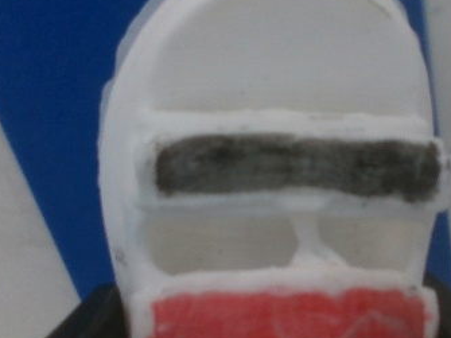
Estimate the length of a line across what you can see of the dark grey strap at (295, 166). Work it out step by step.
True size ≈ 4.6 cm
Opposite edges: (154, 164), (442, 170)
Size in pixels = √((442 - 154)² + (170 - 164)²) = 288 px
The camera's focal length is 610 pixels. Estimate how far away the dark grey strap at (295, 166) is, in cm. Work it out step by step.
Depth = focal length × true size / size in pixels = 610 × 4.6 / 288 = 9.7 cm
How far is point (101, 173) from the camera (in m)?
0.13
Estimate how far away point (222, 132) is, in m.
0.09
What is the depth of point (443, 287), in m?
0.11
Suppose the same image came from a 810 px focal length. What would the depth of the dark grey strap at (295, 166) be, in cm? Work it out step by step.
Depth = focal length × true size / size in pixels = 810 × 4.6 / 288 = 12.9 cm
